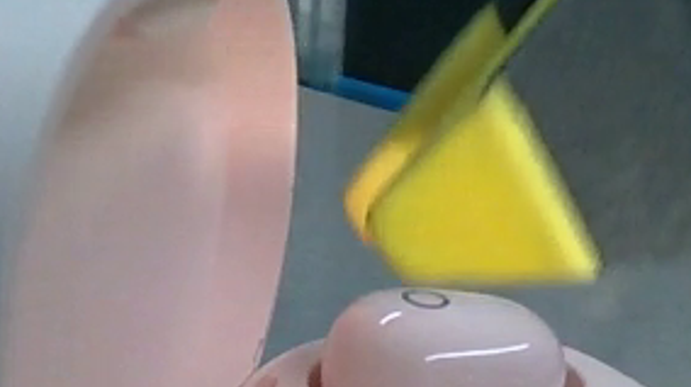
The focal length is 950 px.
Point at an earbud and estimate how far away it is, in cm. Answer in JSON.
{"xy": [422, 363], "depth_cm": 7.7}
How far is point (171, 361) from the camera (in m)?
0.079
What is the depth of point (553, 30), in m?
0.146
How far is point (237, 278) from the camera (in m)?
0.091
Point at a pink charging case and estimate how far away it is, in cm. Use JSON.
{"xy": [118, 193], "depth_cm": 7.0}
